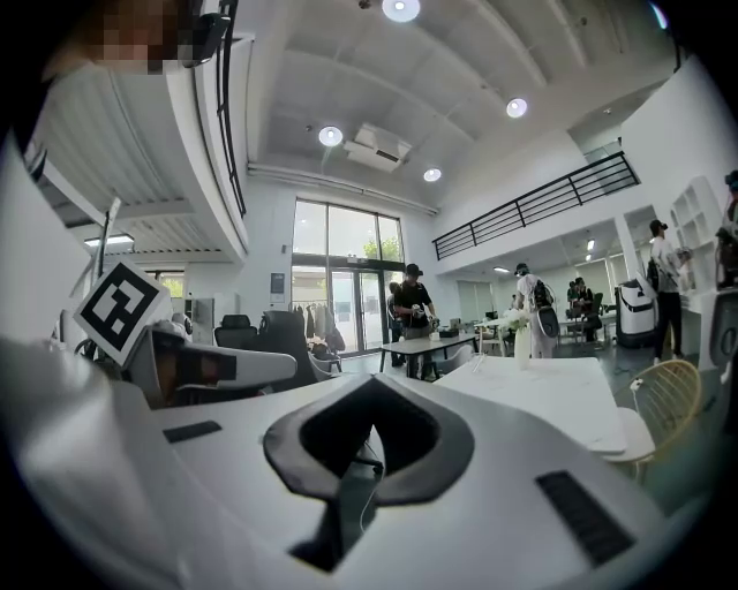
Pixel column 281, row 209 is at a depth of 3.88 m.
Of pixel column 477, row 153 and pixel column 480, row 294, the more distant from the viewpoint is pixel column 480, row 294.
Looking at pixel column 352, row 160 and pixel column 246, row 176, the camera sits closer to pixel column 246, row 176.
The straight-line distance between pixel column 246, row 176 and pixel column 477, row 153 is 6.49 m.
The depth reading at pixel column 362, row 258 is 4.95 m.
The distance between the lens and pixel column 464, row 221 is 4.95 m.
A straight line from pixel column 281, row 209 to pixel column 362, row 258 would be 2.54 m long.
